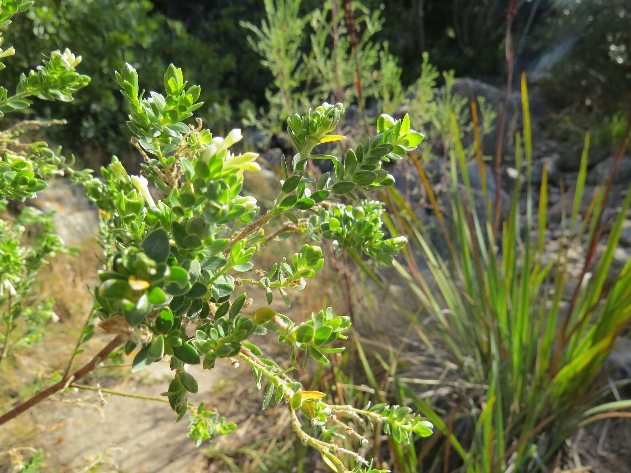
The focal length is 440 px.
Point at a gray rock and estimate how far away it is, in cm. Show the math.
Location: (496, 103)
Endpoints: (470, 79), (512, 143)
Size in pixels = sqrt((512 - 470)^2 + (143 - 79)^2) = 77 px
Actual size ≈ 35.0 cm
Distance = focal length * actual size / size in pixels = 440 * 35.0 / 77 = 200.0 cm
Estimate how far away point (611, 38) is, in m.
2.194
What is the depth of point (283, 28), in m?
0.916
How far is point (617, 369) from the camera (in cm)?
76.2
